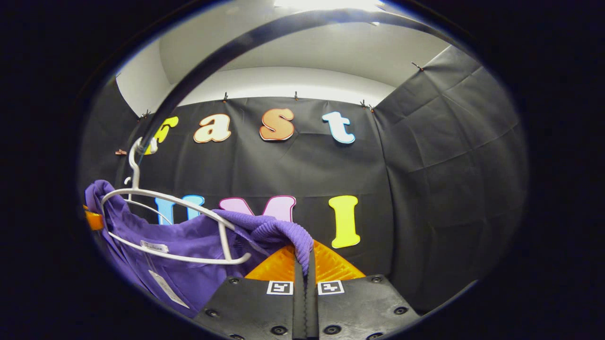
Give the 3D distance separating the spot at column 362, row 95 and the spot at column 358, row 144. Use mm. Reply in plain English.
The spot at column 362, row 95 and the spot at column 358, row 144 are 1097mm apart.

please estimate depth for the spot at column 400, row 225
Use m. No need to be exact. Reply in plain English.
From the lens, the spot at column 400, row 225 is about 0.70m away.

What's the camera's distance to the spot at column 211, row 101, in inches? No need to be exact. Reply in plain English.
The distance from the camera to the spot at column 211, row 101 is 32in.

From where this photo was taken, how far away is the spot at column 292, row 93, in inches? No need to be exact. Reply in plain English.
The range from the camera to the spot at column 292, row 93 is 39in.

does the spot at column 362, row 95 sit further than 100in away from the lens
no

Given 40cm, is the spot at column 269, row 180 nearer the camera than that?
no

